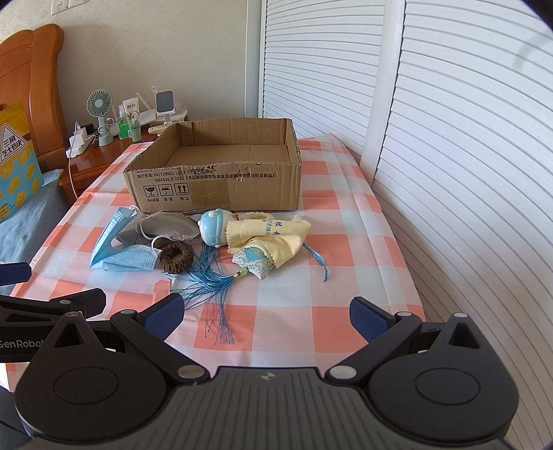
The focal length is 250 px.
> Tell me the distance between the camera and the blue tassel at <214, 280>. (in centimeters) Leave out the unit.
27.8
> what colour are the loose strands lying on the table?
the loose strands are blue.
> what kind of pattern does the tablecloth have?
it has a pattern of pinkish and white stripes or checks.
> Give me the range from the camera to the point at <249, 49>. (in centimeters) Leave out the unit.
90.1
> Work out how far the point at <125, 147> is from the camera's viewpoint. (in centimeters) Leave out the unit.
73.1
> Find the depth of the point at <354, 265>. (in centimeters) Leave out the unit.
29.7
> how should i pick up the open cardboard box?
hold it by its side walls and keep it level so it stays upright.
